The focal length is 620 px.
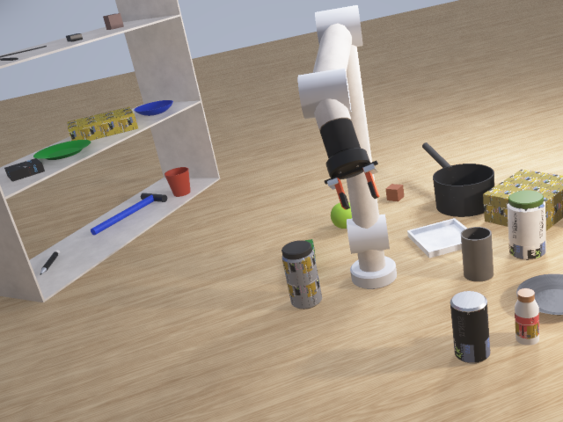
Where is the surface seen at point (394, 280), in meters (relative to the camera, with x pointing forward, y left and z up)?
(1.471, -0.268, -0.164)

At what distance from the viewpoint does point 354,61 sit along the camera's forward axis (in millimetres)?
1316

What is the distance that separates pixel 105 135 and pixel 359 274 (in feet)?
3.280

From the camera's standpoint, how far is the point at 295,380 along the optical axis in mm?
1209

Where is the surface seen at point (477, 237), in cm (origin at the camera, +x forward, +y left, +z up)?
(142.7, -45.2, -6.2)

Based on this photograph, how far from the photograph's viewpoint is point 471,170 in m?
1.820

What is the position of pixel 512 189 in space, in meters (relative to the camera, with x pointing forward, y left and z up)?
(1.629, -0.610, 0.057)

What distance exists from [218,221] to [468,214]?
78.1cm

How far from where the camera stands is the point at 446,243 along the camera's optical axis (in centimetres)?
159.2

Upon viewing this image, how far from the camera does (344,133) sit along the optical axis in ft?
3.721

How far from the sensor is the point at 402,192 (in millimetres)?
1908

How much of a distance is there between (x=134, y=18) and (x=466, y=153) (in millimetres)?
1274

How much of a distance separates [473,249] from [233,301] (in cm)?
58.1

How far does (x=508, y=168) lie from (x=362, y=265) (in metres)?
0.784

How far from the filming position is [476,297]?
44.58 inches

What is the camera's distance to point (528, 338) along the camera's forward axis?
1.164m

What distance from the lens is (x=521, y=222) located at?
4.629 ft
